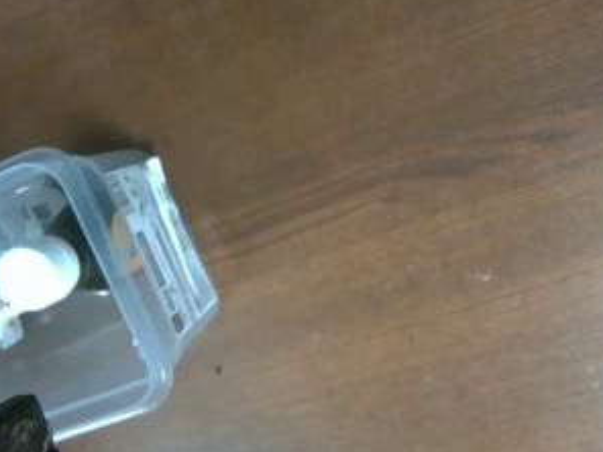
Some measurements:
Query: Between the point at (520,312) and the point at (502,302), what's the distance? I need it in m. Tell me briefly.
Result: About 0.012 m, straight-line.
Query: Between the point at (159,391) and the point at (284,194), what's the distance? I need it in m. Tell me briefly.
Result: About 0.128 m, straight-line.
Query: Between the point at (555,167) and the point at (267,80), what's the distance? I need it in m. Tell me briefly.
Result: About 0.165 m, straight-line.
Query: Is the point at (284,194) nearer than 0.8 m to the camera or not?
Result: yes
